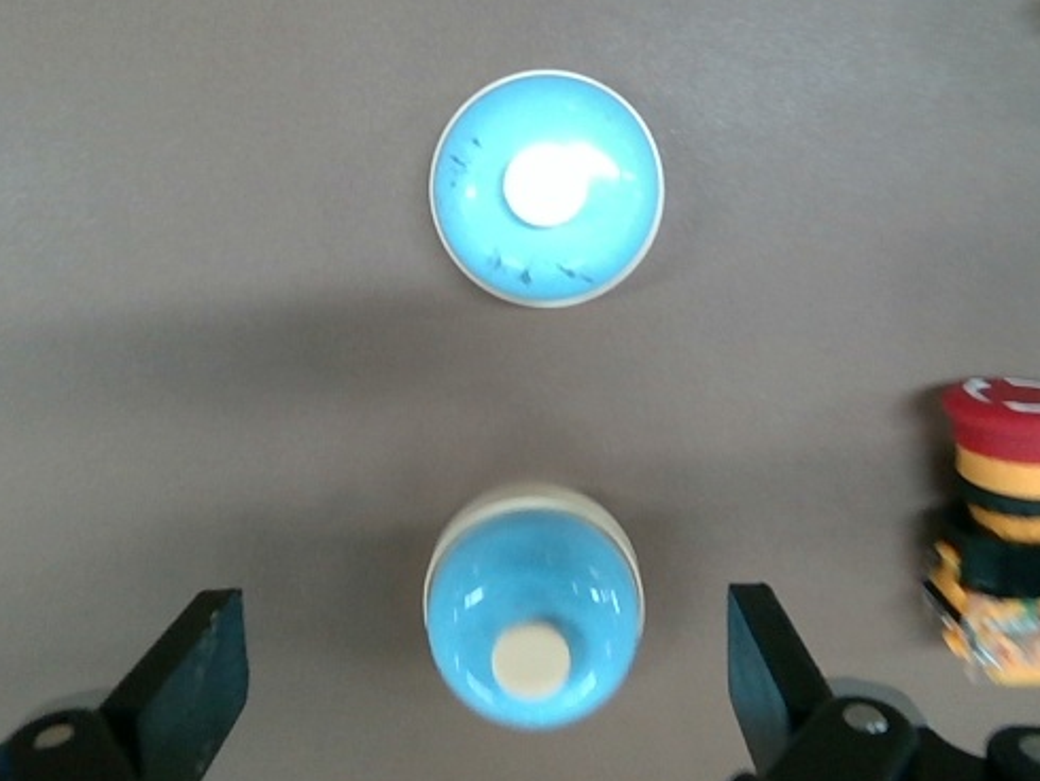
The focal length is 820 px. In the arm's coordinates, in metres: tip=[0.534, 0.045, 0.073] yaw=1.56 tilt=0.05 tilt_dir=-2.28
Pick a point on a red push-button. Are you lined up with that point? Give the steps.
Red push-button: at (1019, 523)
Where the gripper would land: (504, 509)
Offset right in the image: about 0.131 m
Offset up in the image: about -0.002 m
Image right, in the arm's axes = (cos(yaw), sin(yaw)) = (cos(1.56), sin(1.56)) = (0.011, 1.000)
Image up, in the arm's axes = (-sin(yaw), cos(yaw)) = (-1.000, 0.011)
Move = offset right * image right + offset up * image up = 0.131 * (0.011, 1.000) + (-0.002) * (-1.000, 0.011) = (0.003, 0.131) m
New position = tip + move = (0.534, 0.045) + (0.003, 0.131) = (0.537, 0.176) m
Distance to move = sqrt(0.003^2 + 0.131^2) = 0.131 m
Lined up (within 0.02 m)? 0.131 >= 0.02, so no
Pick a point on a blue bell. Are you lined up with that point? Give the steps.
Blue bell: at (538, 608)
Where the gripper would land: (504, 509)
Offset right in the image: about 0.009 m
Offset up in the image: about -0.018 m
Image right, in the arm's axes = (cos(yaw), sin(yaw)) = (cos(1.56), sin(1.56)) = (0.011, 1.000)
Image up, in the arm's axes = (-sin(yaw), cos(yaw)) = (-1.000, 0.011)
Move = offset right * image right + offset up * image up = 0.009 * (0.011, 1.000) + (-0.018) * (-1.000, 0.011) = (0.018, 0.009) m
New position = tip + move = (0.534, 0.045) + (0.018, 0.009) = (0.552, 0.054) m
Distance to move = sqrt(0.018^2 + 0.009^2) = 0.02012 m
Lined up (within 0.02 m)? 0.02012 >= 0.02, so no
